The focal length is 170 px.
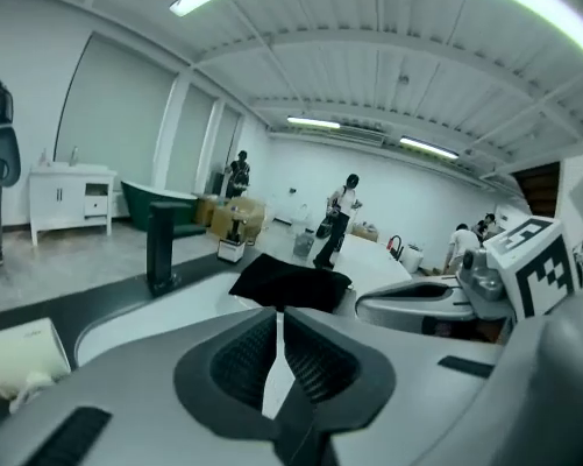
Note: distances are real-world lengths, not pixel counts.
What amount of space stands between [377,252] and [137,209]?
330.1 centimetres

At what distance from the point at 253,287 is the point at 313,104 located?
381.2 cm

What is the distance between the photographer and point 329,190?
15.208 feet

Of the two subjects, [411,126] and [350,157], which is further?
[350,157]

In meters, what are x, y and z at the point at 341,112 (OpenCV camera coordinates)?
(0.993, -2.287, 2.896)

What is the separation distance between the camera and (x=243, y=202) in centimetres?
313.5

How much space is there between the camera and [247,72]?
93.84 inches

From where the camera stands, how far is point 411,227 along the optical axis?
13.282 ft

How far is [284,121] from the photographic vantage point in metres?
4.329

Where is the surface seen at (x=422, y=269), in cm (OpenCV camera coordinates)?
(334.9, 96.8, 394.8)

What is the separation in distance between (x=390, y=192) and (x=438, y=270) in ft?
7.749

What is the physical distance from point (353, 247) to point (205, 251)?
192.3cm

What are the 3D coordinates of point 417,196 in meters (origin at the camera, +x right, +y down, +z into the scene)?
(3.179, -0.877, 3.908)

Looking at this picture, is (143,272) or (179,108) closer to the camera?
(143,272)

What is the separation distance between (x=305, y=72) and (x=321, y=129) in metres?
2.060

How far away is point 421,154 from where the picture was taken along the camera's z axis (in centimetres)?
366.3

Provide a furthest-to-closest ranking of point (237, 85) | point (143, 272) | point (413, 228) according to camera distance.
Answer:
point (413, 228)
point (237, 85)
point (143, 272)

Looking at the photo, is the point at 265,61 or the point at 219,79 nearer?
the point at 265,61

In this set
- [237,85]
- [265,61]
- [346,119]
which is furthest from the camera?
[346,119]

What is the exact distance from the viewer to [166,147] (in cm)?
238.4

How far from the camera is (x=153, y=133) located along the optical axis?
213.1cm

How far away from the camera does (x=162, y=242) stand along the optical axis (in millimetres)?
319

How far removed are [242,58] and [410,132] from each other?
11.441 ft
